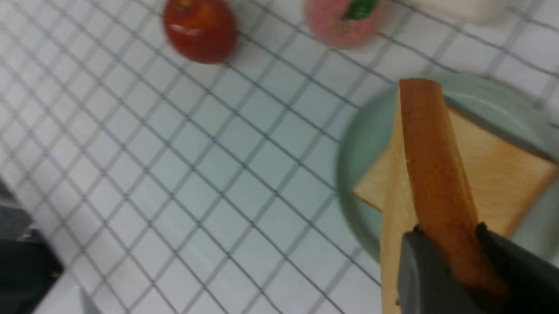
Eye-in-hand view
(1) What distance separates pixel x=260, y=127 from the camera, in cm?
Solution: 46.5 centimeters.
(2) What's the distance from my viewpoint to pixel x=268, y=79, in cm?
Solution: 48.2 centimeters.
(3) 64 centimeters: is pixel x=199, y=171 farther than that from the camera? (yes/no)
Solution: No.
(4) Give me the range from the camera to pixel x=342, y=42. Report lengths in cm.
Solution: 40.3 centimeters.
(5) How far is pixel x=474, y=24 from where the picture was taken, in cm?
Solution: 37.7 centimeters.
